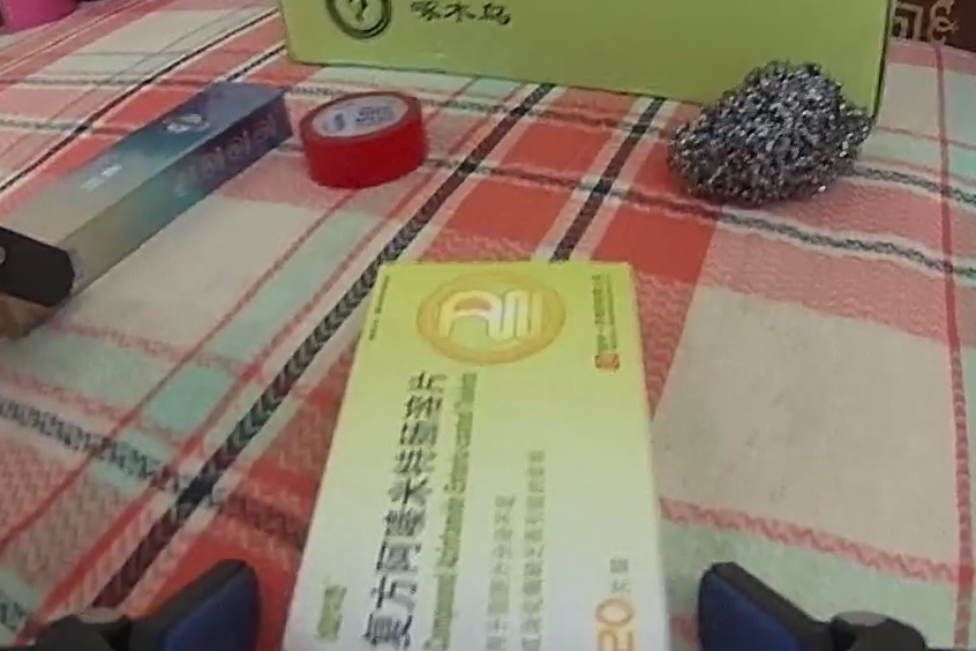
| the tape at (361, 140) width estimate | 4.5 centimeters |
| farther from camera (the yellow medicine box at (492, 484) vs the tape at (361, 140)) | The tape |
